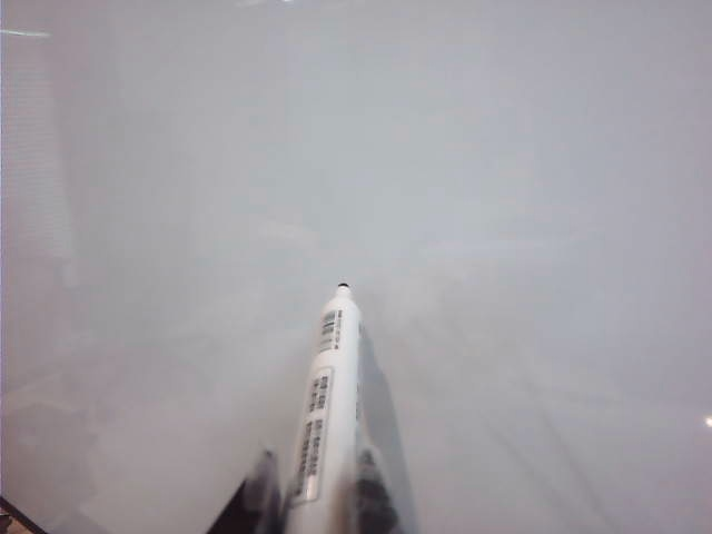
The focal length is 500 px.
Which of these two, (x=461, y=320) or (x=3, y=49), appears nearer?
(x=461, y=320)

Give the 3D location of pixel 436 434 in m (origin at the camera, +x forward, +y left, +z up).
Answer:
(0.229, -0.034, -0.076)

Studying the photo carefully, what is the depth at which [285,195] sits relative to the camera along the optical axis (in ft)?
0.832

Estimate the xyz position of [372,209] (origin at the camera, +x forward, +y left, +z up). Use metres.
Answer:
(0.228, -0.004, 0.025)

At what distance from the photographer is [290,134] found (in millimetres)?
249

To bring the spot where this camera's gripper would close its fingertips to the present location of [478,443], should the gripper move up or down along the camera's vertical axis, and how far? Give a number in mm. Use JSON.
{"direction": "down", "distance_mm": 39}

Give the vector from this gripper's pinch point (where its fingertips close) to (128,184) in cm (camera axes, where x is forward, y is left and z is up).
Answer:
(22.8, 14.0, 8.9)

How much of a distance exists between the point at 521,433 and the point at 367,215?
11.3 cm

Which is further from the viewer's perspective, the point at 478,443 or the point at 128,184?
the point at 128,184

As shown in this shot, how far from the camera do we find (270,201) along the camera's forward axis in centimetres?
26.0

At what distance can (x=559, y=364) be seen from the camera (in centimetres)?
19.8

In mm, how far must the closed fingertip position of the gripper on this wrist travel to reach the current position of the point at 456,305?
129

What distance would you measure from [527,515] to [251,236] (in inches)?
7.29

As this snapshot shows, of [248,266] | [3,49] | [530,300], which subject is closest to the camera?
[530,300]

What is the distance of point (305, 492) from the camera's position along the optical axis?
0.083 metres

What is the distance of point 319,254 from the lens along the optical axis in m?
0.247

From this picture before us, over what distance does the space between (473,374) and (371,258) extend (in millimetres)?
68

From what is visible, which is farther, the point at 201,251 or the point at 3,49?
the point at 3,49

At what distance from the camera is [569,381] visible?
0.645 ft

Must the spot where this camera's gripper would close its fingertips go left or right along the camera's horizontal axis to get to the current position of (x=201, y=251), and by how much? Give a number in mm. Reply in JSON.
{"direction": "left", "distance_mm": 85}

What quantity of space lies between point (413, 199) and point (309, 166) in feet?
0.187

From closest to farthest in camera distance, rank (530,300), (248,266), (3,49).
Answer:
(530,300) → (248,266) → (3,49)

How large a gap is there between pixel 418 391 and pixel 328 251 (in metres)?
0.077

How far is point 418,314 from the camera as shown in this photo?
0.224 m

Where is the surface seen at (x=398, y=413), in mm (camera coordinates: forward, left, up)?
(239, -17, -70)

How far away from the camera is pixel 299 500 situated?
0.267 feet

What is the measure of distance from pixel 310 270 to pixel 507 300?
98mm
